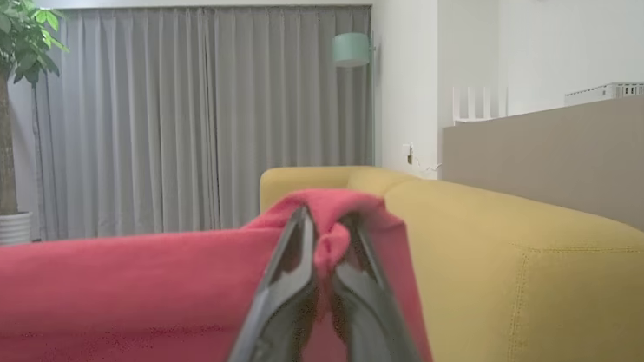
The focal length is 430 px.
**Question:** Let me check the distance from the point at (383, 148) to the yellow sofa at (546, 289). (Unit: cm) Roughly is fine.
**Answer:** 276

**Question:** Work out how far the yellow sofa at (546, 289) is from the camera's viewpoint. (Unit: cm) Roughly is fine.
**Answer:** 59

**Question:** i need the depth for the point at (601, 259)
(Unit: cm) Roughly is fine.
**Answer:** 59

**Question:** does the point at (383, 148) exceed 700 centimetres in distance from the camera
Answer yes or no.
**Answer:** No

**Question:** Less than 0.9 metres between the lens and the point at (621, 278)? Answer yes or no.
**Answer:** Yes

